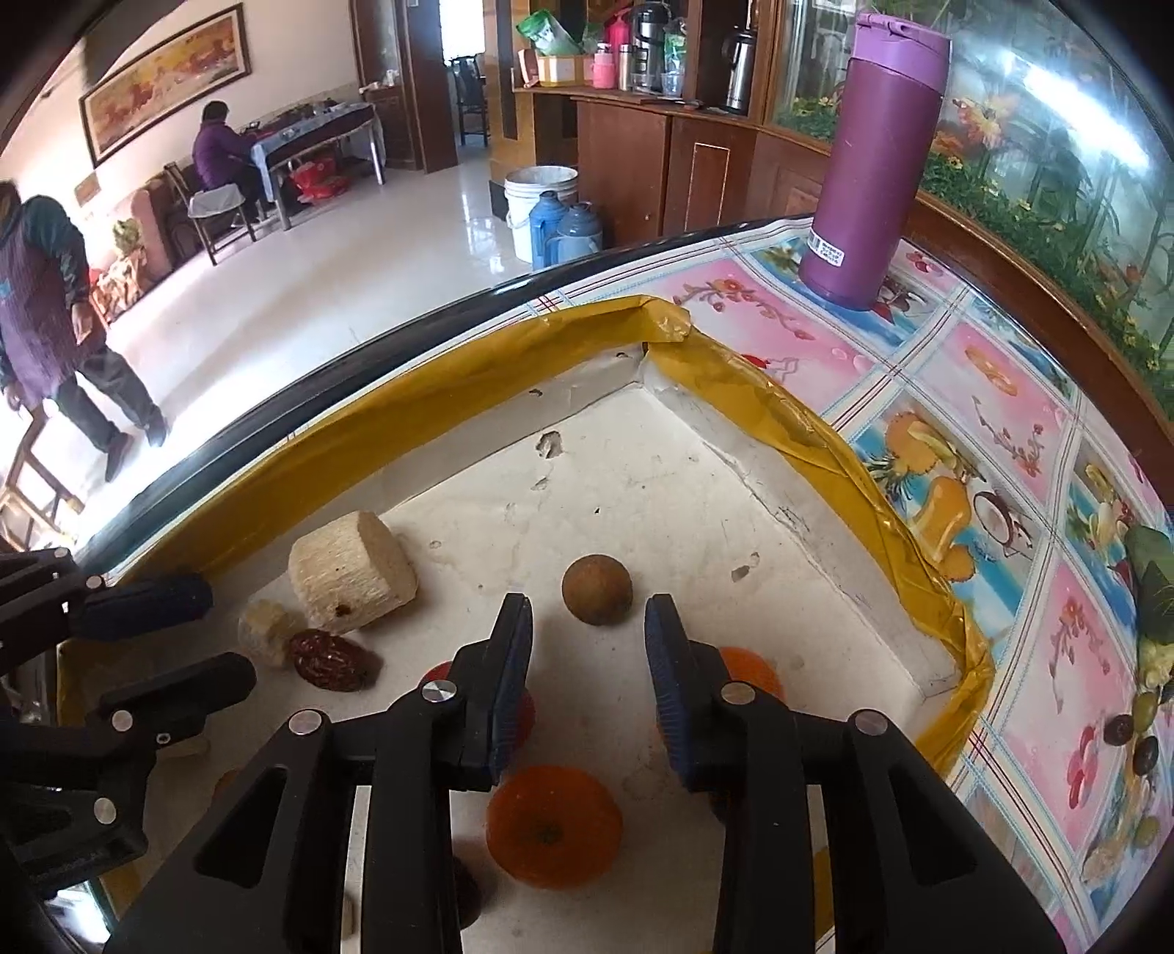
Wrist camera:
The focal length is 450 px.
> How wide does the brown round fruit measure? No need to be exact.
about 2 centimetres
> which one is more distant the brown round fruit or the orange
the brown round fruit
